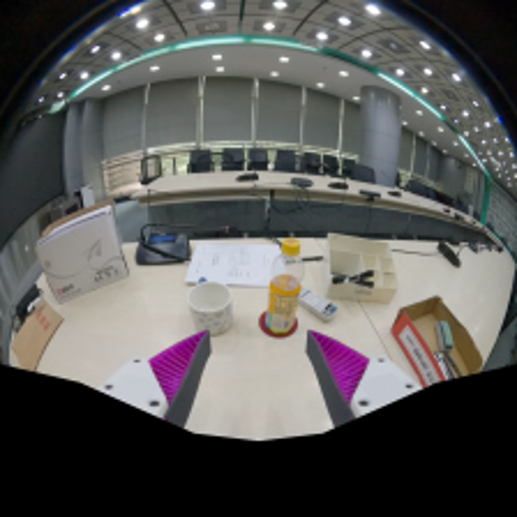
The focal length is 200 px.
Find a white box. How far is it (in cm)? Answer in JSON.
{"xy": [347, 255], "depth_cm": 55.2}
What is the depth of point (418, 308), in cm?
40.6
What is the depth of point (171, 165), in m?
4.304
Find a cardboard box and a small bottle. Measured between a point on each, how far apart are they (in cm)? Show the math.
Cardboard box: pixel (414, 328), depth ≈ 32.7 cm
Small bottle: pixel (287, 268), depth ≈ 33.1 cm
Offset in the image plane ≈ 33.4 cm
Depth offset = 33.1 - 32.7 = 0.4 cm
Distance = sqrt(offset in the image plane^2 + depth offset^2) = sqrt(33.4^2 + 0.4^2) = 33.4 cm
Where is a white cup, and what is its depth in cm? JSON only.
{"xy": [208, 303], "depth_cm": 46.3}
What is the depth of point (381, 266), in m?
0.528
